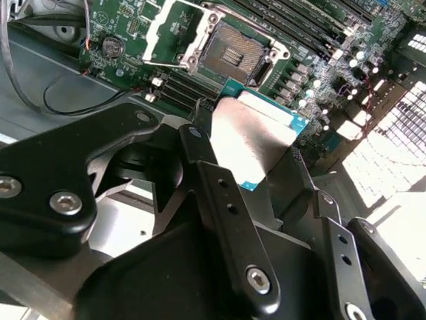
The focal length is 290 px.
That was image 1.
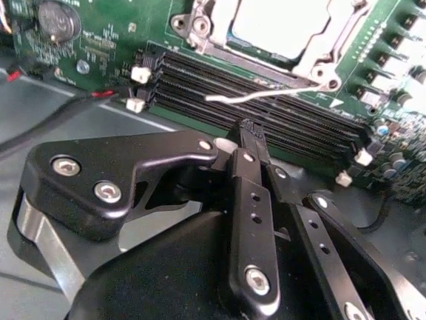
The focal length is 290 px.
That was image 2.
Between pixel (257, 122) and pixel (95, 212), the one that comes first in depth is pixel (95, 212).
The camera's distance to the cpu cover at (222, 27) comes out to 6 inches.
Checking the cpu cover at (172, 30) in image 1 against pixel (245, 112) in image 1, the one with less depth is pixel (245, 112) in image 1.
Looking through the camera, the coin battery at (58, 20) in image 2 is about 6 inches away.
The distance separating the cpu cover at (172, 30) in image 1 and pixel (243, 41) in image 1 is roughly 3 inches.
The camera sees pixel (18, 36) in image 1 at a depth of 12 inches.
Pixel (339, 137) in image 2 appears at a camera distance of 7 inches.
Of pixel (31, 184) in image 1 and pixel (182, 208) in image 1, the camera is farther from pixel (182, 208) in image 1.
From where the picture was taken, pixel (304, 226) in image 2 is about 3 inches away.
